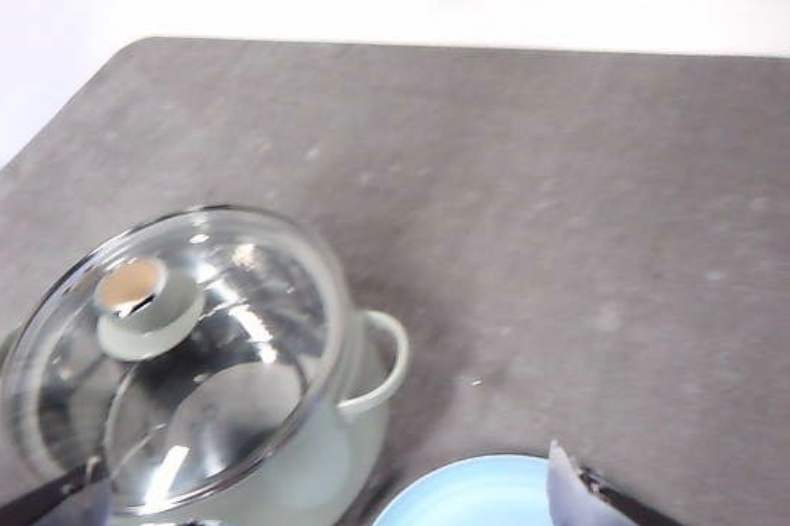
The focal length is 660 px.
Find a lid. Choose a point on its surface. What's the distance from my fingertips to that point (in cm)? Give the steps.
Where the fingertips would meet: at (332, 476), depth ≈ 13.4 cm
Lid: at (120, 380), depth ≈ 44.4 cm
Ahead = object depth - fingertip depth = 44.4 - 13.4 = 31.0 cm
Right of the fingertips ≈ -14.2 cm
Down from the fingertips ≈ -0.5 cm
Distance = √(ahead² + right² + down²) = √(31.0² + (-14.2)² + (-0.5)²) = 34.1 cm
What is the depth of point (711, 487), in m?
0.394
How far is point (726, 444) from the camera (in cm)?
40.8
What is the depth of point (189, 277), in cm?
36.0
